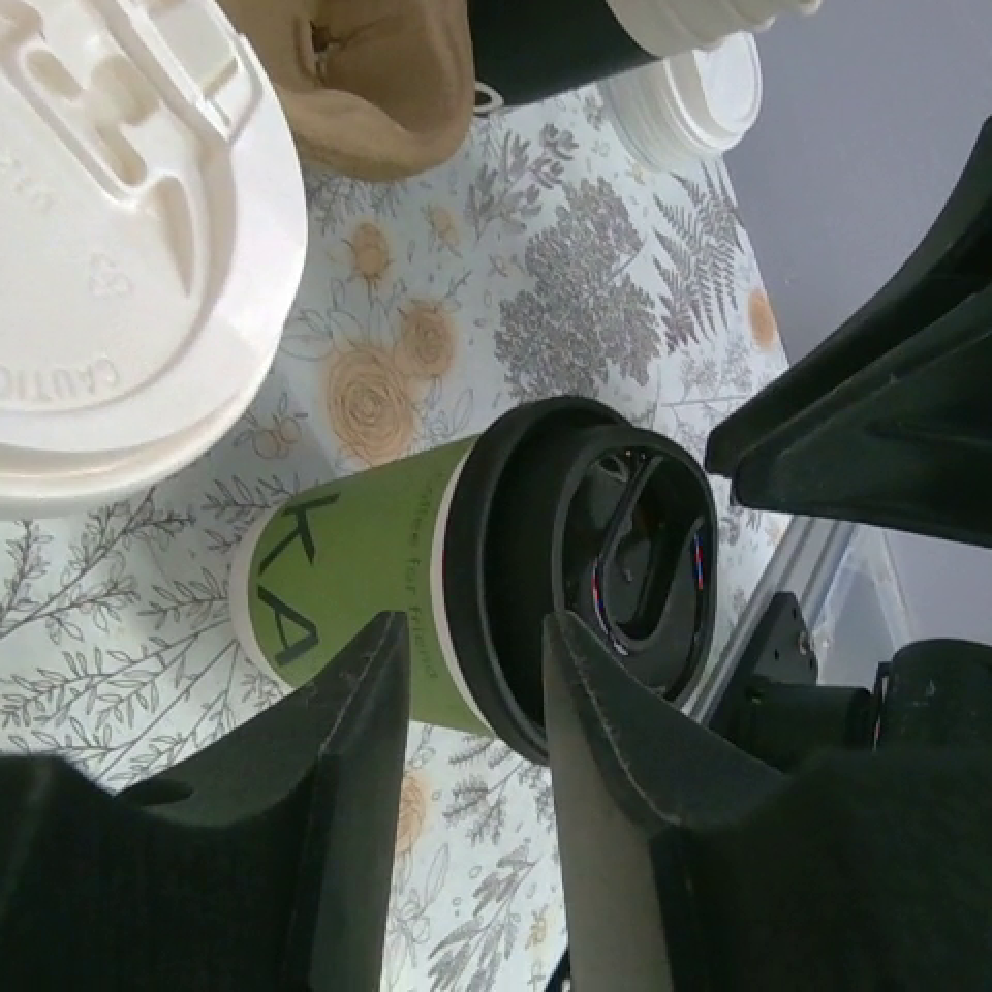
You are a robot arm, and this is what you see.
Compute the lateral displacement of the white lid at (685, 104) from the center of the fingertips.
right 99 millimeters
